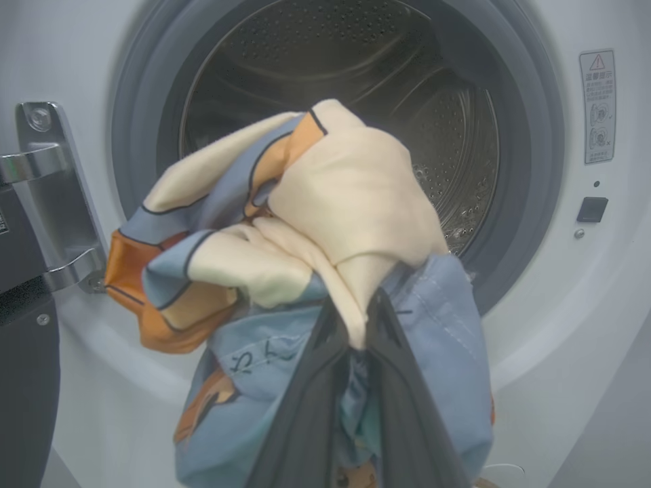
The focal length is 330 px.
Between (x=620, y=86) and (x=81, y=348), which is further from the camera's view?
(x=81, y=348)

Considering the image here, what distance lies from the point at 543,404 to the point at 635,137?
0.271 metres

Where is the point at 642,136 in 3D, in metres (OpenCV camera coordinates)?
(0.233, -0.079, 0.208)

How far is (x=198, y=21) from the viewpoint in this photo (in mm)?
188

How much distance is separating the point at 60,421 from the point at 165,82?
305 millimetres

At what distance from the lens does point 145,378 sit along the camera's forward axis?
29.5 centimetres

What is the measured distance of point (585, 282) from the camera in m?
0.265

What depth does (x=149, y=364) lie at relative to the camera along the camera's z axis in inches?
11.68

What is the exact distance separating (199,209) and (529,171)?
23.0cm

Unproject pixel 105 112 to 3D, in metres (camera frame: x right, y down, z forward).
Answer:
(-0.134, -0.080, 0.212)

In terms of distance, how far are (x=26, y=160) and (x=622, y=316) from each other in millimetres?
462

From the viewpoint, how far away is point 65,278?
23.3 cm

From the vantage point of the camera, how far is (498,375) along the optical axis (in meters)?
0.308

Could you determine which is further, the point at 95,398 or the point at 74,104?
the point at 95,398

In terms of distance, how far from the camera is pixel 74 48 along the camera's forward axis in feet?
0.642

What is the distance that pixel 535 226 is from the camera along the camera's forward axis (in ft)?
0.804

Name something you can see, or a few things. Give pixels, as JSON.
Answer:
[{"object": "open drum", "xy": [374, 82]}]
